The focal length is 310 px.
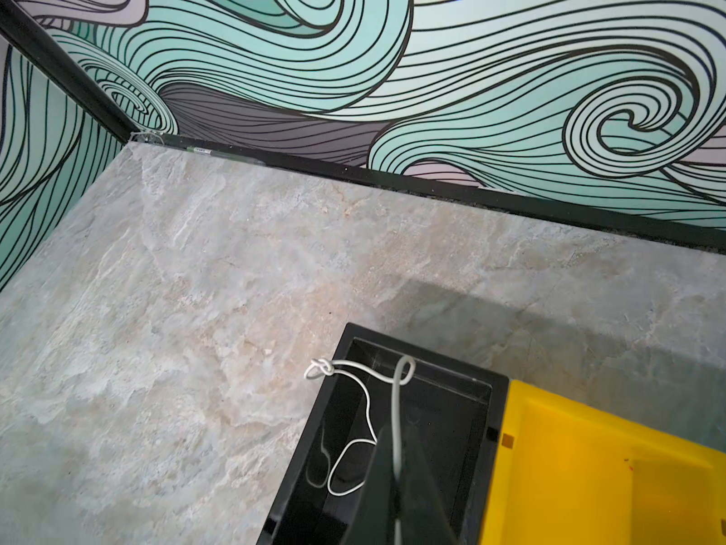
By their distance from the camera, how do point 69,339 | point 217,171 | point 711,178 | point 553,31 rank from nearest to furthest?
point 553,31 < point 711,178 < point 69,339 < point 217,171

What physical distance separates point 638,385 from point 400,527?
280 millimetres

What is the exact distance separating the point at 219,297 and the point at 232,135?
0.842 ft

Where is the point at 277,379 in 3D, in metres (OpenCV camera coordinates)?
(-0.082, 0.098, 0.313)

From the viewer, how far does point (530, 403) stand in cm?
18.2

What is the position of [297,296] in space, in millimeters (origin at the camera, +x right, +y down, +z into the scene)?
(-69, 25, 348)

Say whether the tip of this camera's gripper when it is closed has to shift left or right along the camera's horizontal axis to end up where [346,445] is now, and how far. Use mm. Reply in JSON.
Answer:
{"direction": "left", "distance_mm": 22}

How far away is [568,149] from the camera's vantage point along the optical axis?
290mm

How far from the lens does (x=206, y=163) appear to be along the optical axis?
0.476 meters

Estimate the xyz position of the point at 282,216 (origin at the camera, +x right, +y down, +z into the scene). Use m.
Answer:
(-0.098, -0.066, 0.400)

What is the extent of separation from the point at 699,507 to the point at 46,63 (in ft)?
2.631

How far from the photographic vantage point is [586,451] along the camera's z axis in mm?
222

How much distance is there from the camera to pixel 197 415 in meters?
0.319

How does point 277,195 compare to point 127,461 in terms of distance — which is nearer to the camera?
point 127,461

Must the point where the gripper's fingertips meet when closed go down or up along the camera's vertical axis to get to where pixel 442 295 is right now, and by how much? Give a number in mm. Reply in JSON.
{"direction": "up", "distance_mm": 27}

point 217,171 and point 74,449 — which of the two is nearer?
point 74,449

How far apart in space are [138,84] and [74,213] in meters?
0.197

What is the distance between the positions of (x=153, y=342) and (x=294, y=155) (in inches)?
11.31

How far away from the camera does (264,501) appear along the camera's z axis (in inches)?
10.71

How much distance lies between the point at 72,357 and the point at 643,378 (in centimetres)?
57.7

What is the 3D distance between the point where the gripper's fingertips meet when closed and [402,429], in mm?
8

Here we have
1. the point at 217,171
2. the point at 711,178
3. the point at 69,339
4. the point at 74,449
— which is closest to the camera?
the point at 711,178

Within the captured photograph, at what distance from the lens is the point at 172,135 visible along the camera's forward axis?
54.8 centimetres

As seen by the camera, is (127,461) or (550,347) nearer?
(550,347)

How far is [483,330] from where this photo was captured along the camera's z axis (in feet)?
0.931

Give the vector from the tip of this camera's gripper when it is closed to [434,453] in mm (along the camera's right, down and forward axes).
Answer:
(51, 90, 154)

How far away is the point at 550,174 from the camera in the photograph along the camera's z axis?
12.62 inches
